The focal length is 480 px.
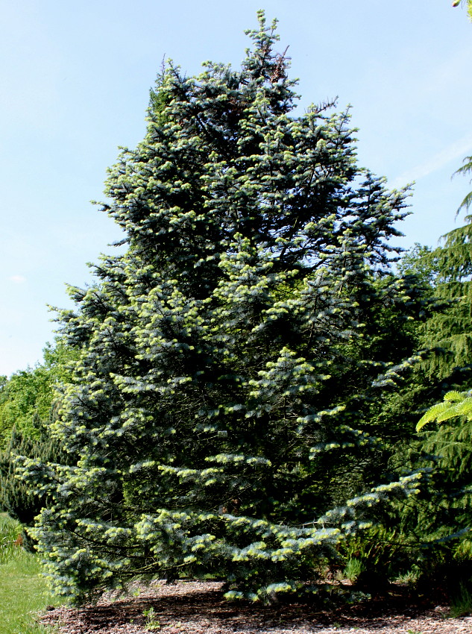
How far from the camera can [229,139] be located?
9938mm

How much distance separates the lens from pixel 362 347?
8555mm

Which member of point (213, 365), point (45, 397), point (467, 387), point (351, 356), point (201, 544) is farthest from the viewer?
point (45, 397)

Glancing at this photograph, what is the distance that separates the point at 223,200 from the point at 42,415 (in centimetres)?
2862

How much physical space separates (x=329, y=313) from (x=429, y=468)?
263 centimetres

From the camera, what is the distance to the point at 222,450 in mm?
7797

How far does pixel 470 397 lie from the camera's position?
9.43 ft

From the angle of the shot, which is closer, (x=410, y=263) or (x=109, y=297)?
(x=109, y=297)

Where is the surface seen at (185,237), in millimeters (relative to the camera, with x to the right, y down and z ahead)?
(-915, -1433, 8703)

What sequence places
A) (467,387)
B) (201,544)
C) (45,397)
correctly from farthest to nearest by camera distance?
1. (45,397)
2. (467,387)
3. (201,544)

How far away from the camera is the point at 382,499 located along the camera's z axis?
20.7 feet

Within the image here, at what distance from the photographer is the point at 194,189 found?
366 inches

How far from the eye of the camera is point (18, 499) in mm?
13656

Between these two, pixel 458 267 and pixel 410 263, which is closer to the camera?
pixel 458 267

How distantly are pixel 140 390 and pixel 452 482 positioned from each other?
21.7 ft

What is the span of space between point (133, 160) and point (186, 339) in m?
4.51

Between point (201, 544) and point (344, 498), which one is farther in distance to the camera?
point (344, 498)

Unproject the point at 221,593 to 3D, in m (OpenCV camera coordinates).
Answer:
(-0.28, 5.27, 9.20)

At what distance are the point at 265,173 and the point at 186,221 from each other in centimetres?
167

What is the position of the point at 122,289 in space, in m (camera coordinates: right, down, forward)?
(-2.01, -0.50, 8.55)

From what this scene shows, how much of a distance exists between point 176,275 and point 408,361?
4395 millimetres

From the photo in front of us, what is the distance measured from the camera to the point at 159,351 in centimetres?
662

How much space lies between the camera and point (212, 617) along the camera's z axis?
23.6ft
